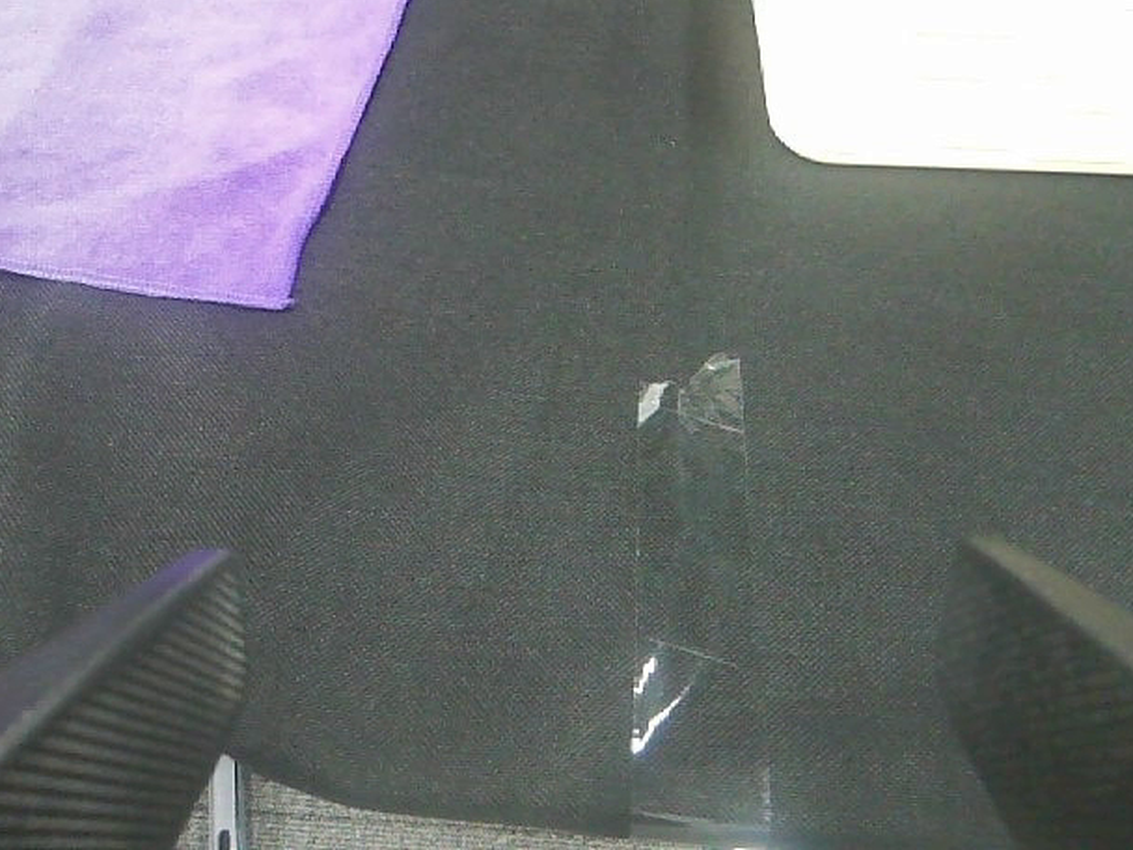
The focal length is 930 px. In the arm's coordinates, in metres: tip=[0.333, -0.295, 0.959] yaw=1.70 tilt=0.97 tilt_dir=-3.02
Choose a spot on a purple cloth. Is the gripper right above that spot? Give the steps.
Purple cloth: at (177, 105)
Where the gripper would land: below the image
Gap right in the image ≈ -0.190 m
Gap up in the image ≈ 0.326 m
Image right, in the arm's axes = (cos(yaw), sin(yaw)) = (cos(1.70), sin(1.70)) = (-0.129, 0.992)
Image up, in the arm's axes = (-sin(yaw), cos(yaw)) = (-0.992, -0.129)
Move = gap right × image right + gap up × image up = -0.190 × (-0.129, 0.992) + 0.326 × (-0.992, -0.129) = (-0.299, -0.231) m
New position = tip + move = (0.333, -0.295) + (-0.299, -0.231) = (0.034, -0.526) m
Distance to move = √((-0.299)² + (-0.231)²) = 0.378 m
Lined up (within 0.02 m)? 0.378 ≥ 0.02, so no
